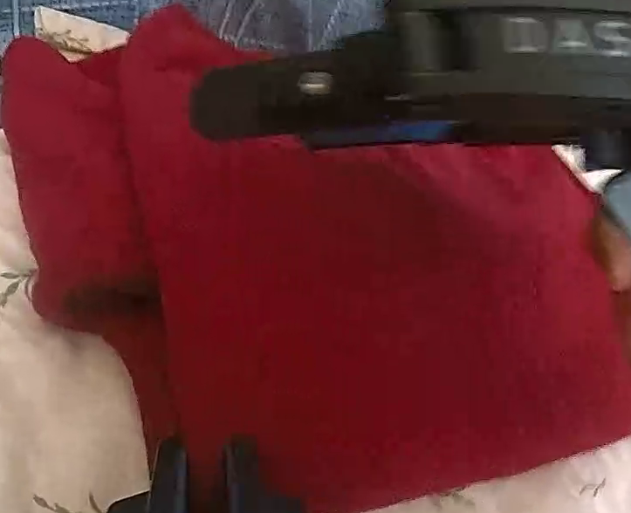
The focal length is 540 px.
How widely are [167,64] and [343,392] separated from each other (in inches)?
5.91

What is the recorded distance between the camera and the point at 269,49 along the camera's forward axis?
337 millimetres

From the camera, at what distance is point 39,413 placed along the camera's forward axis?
12.7cm

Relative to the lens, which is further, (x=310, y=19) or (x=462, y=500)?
(x=310, y=19)

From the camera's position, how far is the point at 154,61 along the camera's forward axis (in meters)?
0.207

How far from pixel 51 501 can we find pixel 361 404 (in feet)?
0.291

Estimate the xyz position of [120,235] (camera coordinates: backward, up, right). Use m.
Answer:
(-0.140, 0.006, -0.053)

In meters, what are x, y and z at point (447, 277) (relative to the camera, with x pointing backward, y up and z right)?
(-0.203, -0.007, 0.051)

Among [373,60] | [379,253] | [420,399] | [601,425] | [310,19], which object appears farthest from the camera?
[310,19]

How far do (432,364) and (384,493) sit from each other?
47mm

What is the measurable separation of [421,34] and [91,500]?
0.418ft

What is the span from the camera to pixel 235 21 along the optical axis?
31.0cm

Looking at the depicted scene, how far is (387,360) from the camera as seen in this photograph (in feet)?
0.535

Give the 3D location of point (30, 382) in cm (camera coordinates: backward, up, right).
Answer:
(-13.1, -3.4, -7.8)

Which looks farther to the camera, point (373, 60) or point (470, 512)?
point (470, 512)

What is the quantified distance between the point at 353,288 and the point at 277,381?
0.045 metres

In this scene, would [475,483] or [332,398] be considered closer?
[332,398]

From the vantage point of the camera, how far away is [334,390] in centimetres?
14.6

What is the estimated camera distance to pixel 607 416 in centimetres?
23.5

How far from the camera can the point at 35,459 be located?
118 millimetres

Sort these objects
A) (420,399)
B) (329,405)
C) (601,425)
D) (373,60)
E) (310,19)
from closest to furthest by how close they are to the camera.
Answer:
(373,60)
(329,405)
(420,399)
(601,425)
(310,19)

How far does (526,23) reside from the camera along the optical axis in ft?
0.252

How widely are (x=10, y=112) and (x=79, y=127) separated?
0.037 m
